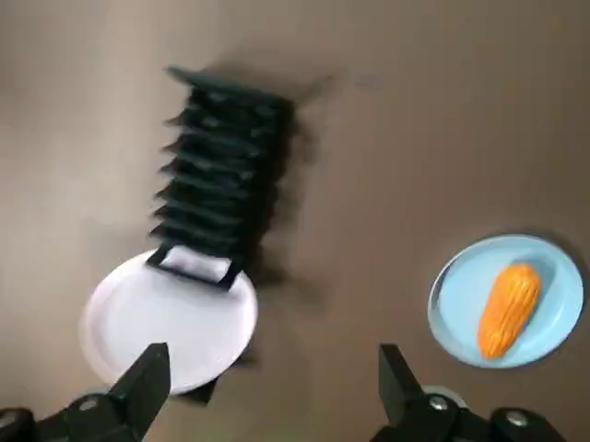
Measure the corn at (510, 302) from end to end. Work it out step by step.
Physical size ≈ 13.2 cm
Endpoints: (484, 356), (529, 264)
Size in the image = sqrt((529 - 484)^2 + (356 - 264)^2) = 102 px
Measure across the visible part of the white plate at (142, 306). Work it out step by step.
Physical size ≈ 18.3 cm
Endpoints: (85, 305), (246, 346)
Size in the image = sqrt((246 - 85)^2 + (346 - 305)^2) = 166 px
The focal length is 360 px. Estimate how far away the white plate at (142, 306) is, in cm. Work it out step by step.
Depth = focal length * physical size / size in the image = 360 * 18.3 / 166 = 39.7 cm
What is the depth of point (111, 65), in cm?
42.6
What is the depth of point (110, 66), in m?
0.43
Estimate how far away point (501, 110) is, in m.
0.40
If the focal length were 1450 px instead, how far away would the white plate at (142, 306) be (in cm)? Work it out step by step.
Depth = focal length * physical size / size in the image = 1450 * 18.3 / 166 = 159.8 cm
